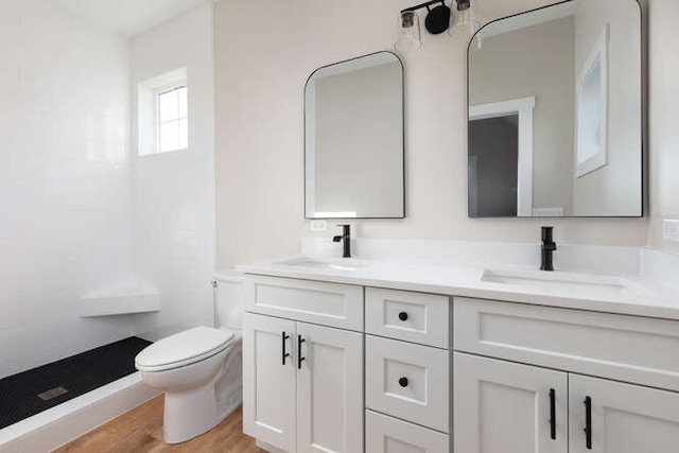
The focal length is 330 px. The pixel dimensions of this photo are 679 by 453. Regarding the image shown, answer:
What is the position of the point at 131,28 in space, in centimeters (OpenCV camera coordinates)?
(-166, -158, 259)

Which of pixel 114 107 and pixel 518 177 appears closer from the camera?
pixel 518 177

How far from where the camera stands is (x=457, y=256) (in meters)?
1.55

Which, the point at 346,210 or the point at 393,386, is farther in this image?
the point at 346,210

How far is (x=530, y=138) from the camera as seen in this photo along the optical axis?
4.58 ft

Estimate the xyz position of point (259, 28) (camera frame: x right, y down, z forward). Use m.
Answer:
(-0.52, -1.28, 2.10)

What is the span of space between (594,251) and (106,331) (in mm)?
3237

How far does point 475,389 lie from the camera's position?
102 centimetres

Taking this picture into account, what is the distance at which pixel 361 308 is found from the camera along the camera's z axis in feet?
4.00

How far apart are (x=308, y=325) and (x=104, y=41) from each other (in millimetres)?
2849

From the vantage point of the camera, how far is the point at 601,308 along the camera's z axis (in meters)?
0.85

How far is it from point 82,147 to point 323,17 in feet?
6.64

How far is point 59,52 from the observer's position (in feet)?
7.63

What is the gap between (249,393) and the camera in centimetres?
151

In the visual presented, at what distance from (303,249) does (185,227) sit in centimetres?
106

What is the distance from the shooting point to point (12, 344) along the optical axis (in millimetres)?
2084

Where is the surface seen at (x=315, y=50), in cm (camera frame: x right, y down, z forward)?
(-14, -104, 192)

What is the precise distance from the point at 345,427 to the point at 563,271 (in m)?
1.07

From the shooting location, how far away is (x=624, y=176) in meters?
1.23

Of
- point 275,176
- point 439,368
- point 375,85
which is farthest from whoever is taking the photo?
point 275,176

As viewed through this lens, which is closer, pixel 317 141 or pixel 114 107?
pixel 317 141

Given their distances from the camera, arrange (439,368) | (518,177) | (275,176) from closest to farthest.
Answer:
(439,368) → (518,177) → (275,176)

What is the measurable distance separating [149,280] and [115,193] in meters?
0.76
